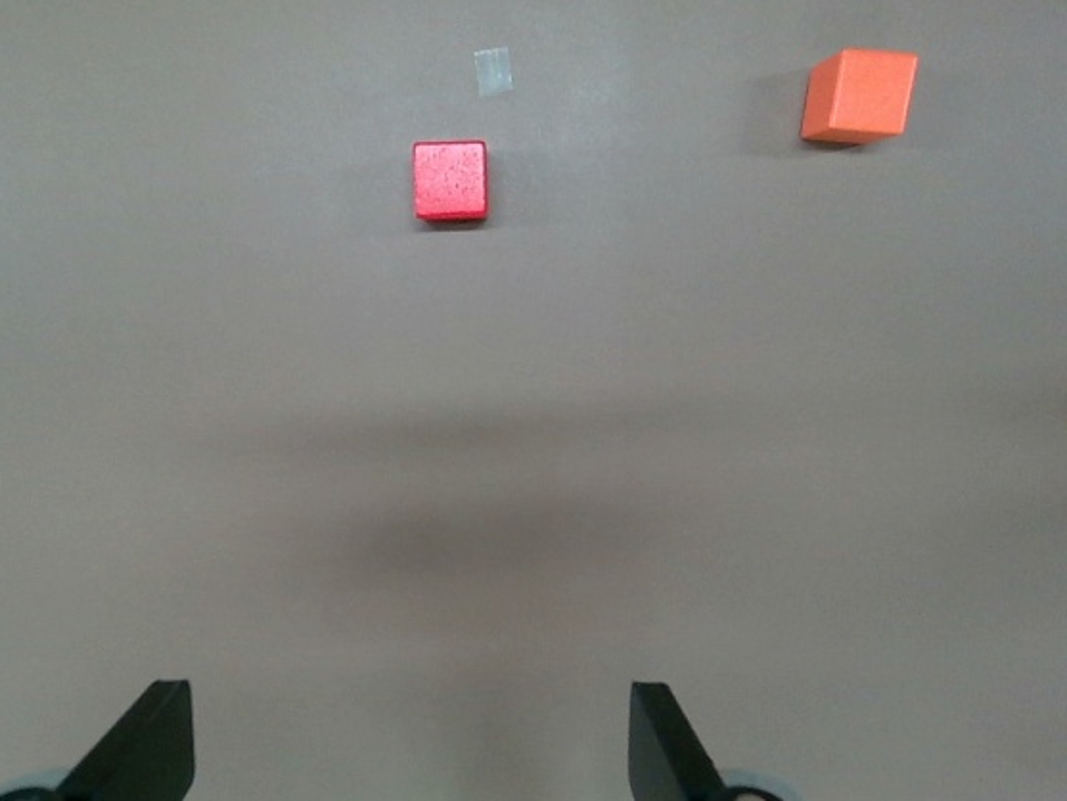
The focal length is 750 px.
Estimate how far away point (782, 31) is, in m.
0.508
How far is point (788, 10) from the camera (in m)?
0.505
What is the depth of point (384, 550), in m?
0.609
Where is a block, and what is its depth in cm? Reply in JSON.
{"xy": [861, 89], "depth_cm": 47.1}
